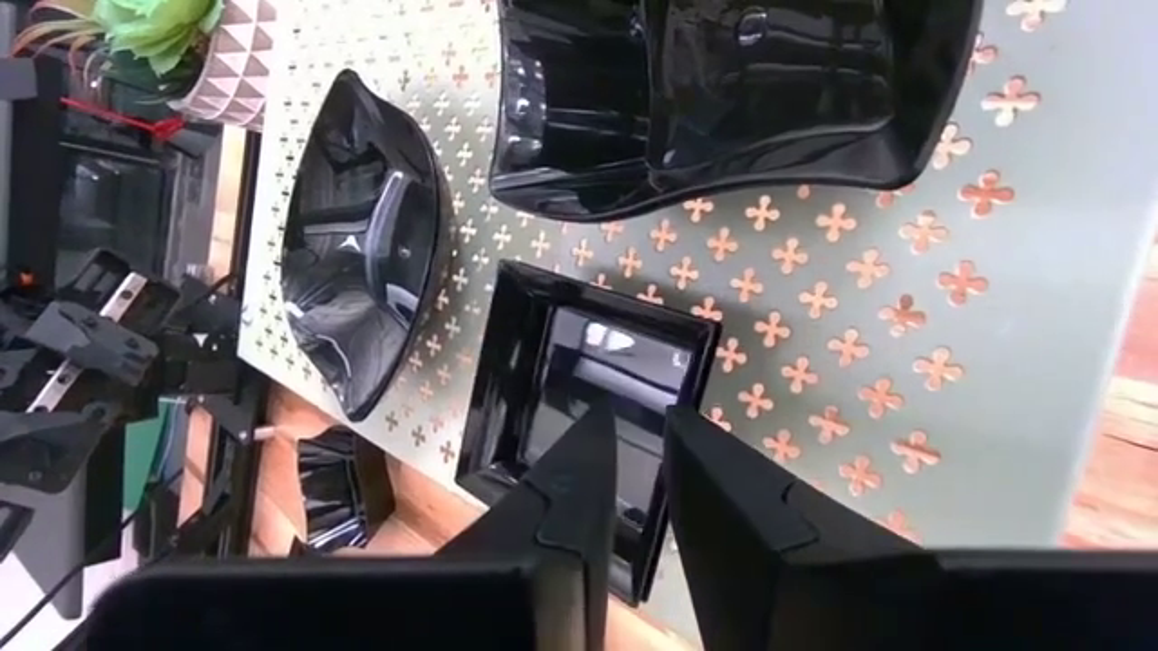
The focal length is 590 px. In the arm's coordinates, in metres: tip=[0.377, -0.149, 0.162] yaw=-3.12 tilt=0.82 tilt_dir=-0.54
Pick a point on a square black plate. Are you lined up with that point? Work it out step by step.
Square black plate: pixel (585, 346)
Going straight down, the gripper lands at: (724, 413)
Offset right in the image ≈ -0.032 m
Offset up in the image ≈ 0.015 m
Image right, in the arm's axes = (cos(yaw), sin(yaw)) = (cos(-3.12), sin(-3.12)) = (-1.000, -0.022)
Image up, in the arm's axes = (-sin(yaw), cos(yaw)) = (0.022, -1.000)
Move = offset right × image right + offset up × image up = -0.032 × (-1.000, -0.022) + 0.015 × (0.022, -1.000) = (0.032, -0.014) m
Target = tip + move = (0.377, -0.149) + (0.032, -0.014) = (0.409, -0.163) m
Length of the move = √(0.032² + (-0.014)²) = 0.035 m
Lined up (within 0.02 m)? 0.035 ≥ 0.02, so no
